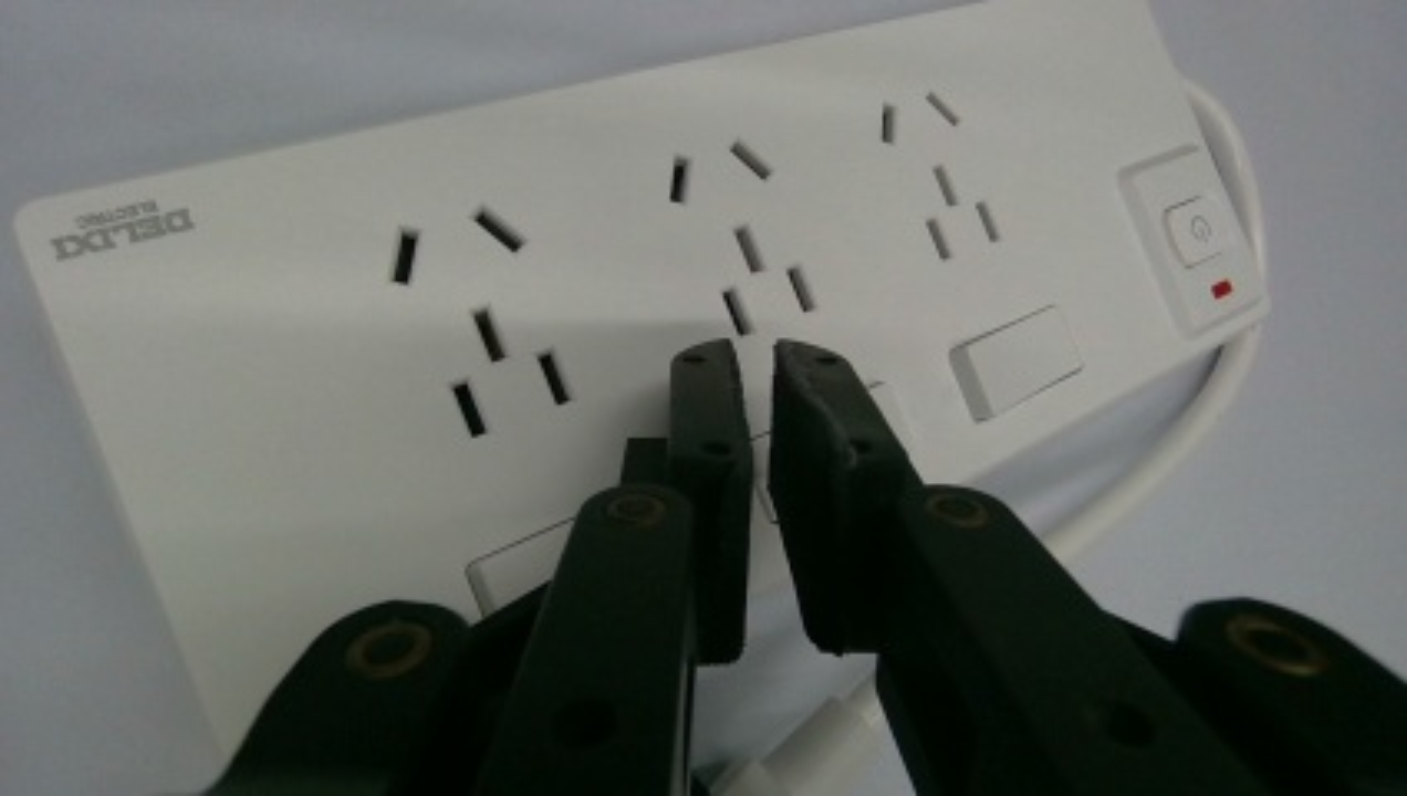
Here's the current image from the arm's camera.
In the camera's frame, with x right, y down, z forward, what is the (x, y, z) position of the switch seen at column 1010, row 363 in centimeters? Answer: (5.6, -0.7, 13.2)
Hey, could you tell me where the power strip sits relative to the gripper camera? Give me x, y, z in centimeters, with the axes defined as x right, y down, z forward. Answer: (-4.5, -1.1, 9.8)
